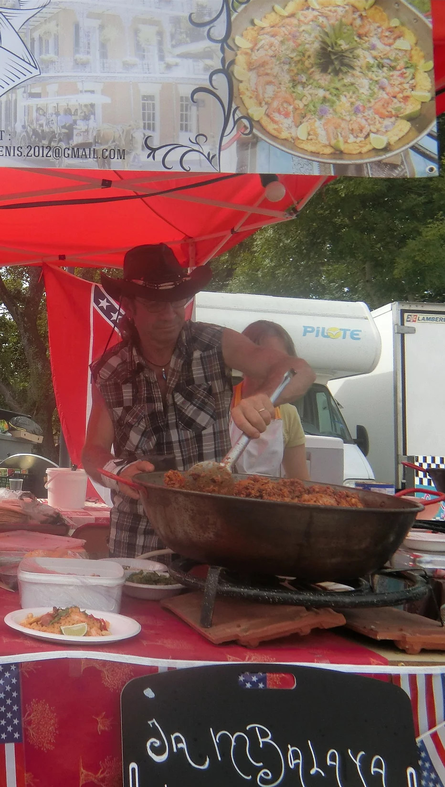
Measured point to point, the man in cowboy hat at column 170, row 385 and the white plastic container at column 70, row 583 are 1.18 m apart.
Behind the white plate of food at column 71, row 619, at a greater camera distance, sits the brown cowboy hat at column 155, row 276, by 1.22 m.
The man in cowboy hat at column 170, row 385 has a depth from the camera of 3.00 m.
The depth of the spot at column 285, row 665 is 1.70 m.
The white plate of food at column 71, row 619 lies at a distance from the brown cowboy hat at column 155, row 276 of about 1.48 m.
